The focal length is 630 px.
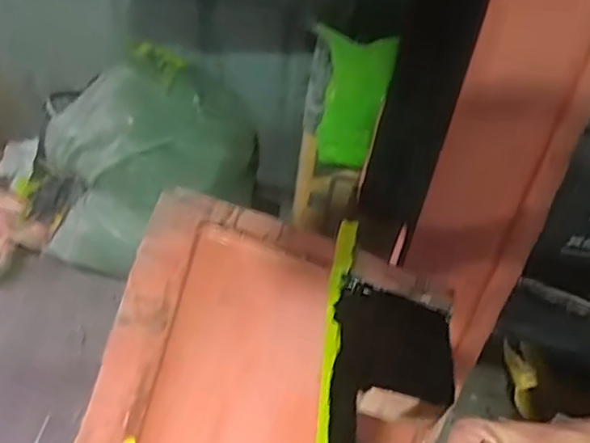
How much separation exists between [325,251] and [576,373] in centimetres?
101.9

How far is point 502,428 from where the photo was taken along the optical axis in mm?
360

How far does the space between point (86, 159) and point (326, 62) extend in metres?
0.540

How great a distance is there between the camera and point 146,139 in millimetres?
1312

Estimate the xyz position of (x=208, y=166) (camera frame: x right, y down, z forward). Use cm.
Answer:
(-19.0, -12.0, 138.8)

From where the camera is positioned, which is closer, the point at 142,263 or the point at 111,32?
the point at 142,263

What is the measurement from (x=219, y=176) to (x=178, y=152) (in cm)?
11.7

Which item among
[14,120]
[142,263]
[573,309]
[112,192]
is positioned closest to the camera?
[142,263]

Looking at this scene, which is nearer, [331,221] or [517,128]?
[517,128]

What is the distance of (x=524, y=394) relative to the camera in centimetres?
135.3

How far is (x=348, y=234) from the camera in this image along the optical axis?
2.061ft

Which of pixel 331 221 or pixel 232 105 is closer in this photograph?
pixel 331 221

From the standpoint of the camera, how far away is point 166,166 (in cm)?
132.9

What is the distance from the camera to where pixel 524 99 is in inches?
41.86

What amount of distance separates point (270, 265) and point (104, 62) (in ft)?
3.717

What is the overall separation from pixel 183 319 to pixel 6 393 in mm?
962

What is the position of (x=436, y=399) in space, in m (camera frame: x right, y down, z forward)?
(0.119, 0.150, 0.529)

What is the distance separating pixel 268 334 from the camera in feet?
1.779

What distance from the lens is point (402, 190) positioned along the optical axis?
4.540 feet

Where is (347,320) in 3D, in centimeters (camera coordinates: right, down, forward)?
(4.8, 8.9, 56.6)

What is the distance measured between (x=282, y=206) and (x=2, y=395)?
0.858m

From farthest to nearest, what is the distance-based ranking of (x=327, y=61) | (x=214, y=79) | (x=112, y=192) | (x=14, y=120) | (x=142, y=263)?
(x=14, y=120)
(x=214, y=79)
(x=112, y=192)
(x=327, y=61)
(x=142, y=263)

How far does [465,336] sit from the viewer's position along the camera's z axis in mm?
1179
